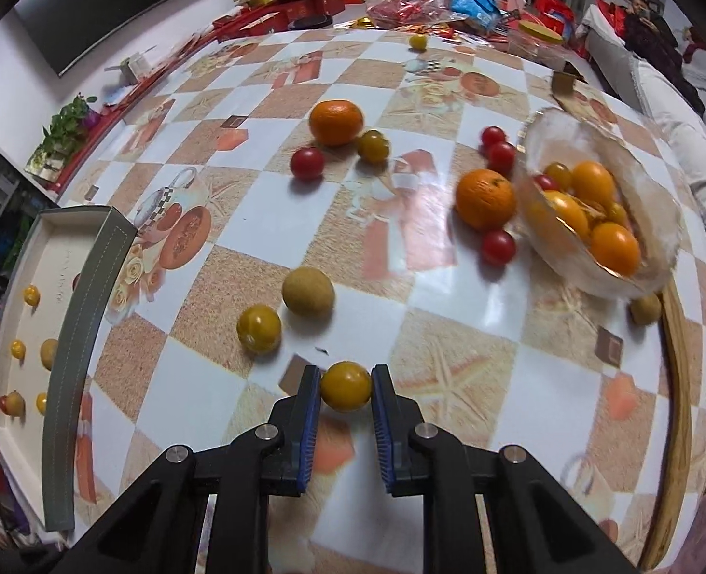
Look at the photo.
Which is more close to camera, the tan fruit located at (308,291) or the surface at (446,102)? tan fruit located at (308,291)
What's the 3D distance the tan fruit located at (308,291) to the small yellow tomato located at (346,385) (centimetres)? 4.9
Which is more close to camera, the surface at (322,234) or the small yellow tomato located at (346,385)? small yellow tomato located at (346,385)
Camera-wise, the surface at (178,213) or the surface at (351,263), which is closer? surface at (351,263)
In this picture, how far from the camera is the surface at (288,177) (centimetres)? 19.6
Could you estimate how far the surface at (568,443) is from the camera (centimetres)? 10.9
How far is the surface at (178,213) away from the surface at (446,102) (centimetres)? 24.2
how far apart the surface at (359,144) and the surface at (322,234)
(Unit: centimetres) 6.8
